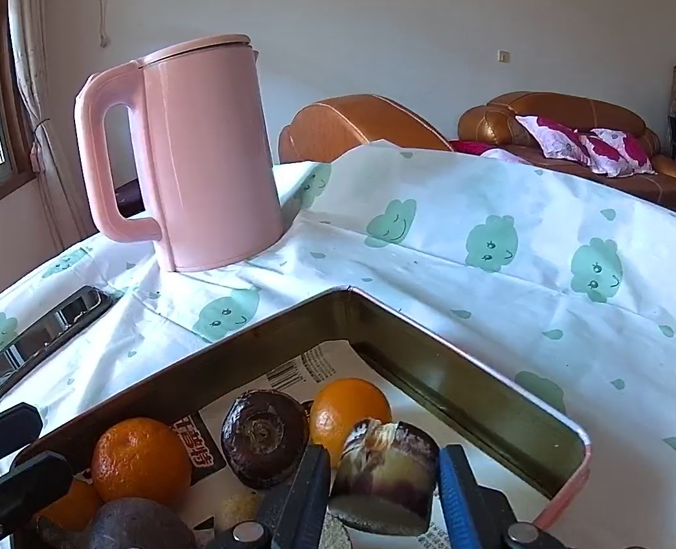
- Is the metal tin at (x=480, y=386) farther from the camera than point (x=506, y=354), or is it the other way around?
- Point (x=506, y=354).
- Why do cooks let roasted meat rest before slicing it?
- Resting helps the meat hold on to its juices when it is cut.
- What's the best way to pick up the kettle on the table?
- Lift it by its handle and keep it upright in case there is hot water inside.
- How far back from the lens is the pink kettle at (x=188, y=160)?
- Around 32.4 cm.
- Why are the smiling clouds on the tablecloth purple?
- They're green, not purple.
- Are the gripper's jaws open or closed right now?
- Open, on either side of a cut chunk.
